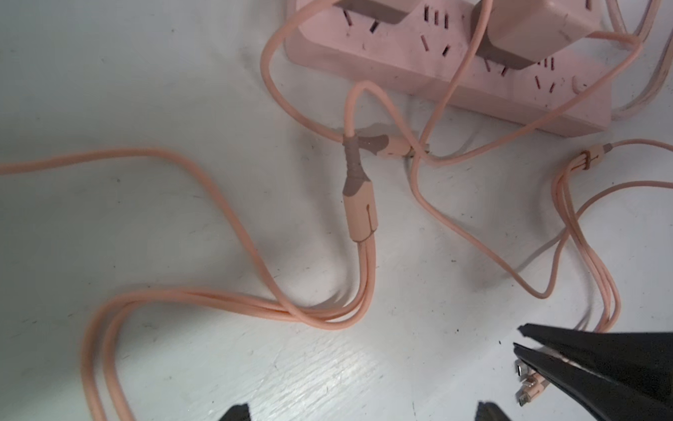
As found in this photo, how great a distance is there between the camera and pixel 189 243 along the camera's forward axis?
0.499 ft

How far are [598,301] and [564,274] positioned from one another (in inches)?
1.97

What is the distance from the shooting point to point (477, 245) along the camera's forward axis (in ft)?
0.669

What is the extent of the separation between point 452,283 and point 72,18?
8.46 inches

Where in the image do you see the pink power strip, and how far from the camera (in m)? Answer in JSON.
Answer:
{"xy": [410, 71], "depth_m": 0.168}

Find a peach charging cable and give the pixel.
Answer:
[357, 216]

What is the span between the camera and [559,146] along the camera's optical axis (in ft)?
0.812

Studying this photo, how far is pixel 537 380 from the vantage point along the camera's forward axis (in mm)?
218

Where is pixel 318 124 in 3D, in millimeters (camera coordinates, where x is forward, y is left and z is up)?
(177, 8, 41)

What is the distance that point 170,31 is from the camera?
0.155m

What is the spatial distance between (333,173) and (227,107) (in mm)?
57

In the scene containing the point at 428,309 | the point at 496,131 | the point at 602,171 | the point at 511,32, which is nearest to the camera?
the point at 511,32

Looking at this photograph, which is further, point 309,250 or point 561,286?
point 561,286

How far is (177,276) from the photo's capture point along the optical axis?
149 millimetres

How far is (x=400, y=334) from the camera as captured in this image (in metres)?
0.187

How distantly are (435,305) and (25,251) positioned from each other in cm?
18.9

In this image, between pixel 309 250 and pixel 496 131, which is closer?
pixel 309 250

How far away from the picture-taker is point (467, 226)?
8.25 inches

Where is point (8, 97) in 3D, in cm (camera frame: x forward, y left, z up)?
(13.4, 11.7, 3.7)
